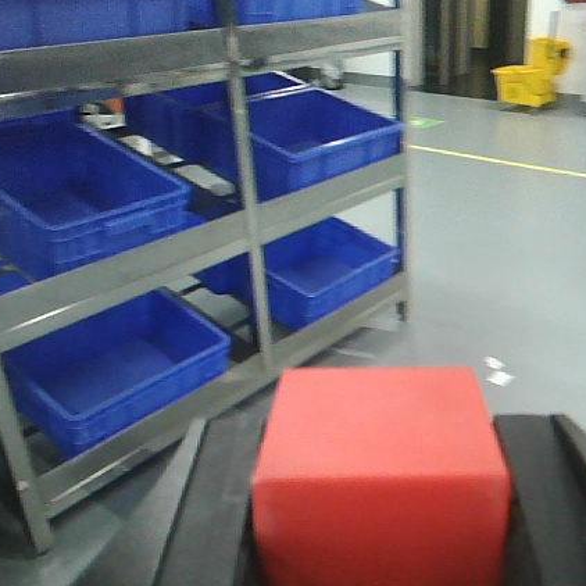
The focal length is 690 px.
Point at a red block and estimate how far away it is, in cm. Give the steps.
Position in the image: (382, 481)
Edges: (253, 500), (508, 500)
Size in pixels = 508 − 253 = 255 px
Real size ≈ 3.3 cm
Depth = focal length × real size ÷ size in pixels = 690 × 3.3 ÷ 255 = 8.9 cm
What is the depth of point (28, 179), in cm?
165.9
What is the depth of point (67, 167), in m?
1.715
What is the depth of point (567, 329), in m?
2.266
